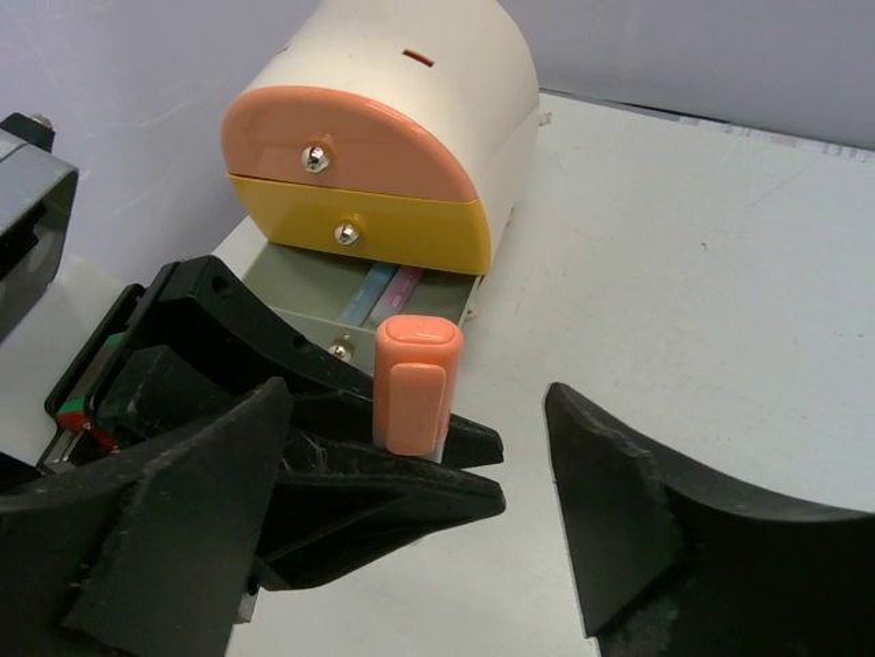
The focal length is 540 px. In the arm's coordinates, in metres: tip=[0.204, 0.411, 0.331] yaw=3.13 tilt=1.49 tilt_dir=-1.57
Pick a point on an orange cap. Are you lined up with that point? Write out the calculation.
Orange cap: pixel (417, 348)
Going straight down, the gripper lands at: (415, 396)
Gap right in the image ≈ 0.004 m
Gap up in the image ≈ 0.006 m
Image right, in the arm's axes = (cos(yaw), sin(yaw)) = (cos(3.13), sin(3.13)) = (-1.000, 0.012)
Image up, in the arm's axes = (-sin(yaw), cos(yaw)) = (-0.012, -1.000)
Move = gap right × image right + gap up × image up = 0.004 × (-1.000, 0.012) + 0.006 × (-0.012, -1.000) = (-0.004, -0.006) m
Goal = tip + move = (0.204, 0.411) + (-0.004, -0.006) = (0.200, 0.405) m
Distance to move = √((-0.004)² + (-0.006)²) = 0.007 m
Lined up (within 0.02 m)? 0.007 < 0.02, so yes
